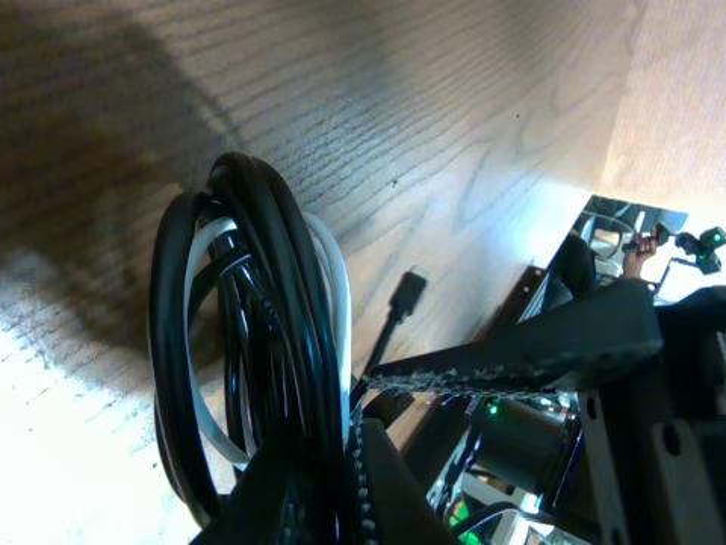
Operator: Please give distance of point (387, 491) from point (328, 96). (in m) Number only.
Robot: 0.130
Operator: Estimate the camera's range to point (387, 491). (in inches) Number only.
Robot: 2.6
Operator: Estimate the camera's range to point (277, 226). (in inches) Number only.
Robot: 3.6
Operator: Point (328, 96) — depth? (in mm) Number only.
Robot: 161
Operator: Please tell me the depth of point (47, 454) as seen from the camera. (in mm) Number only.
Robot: 112
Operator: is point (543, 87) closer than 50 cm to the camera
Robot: Yep
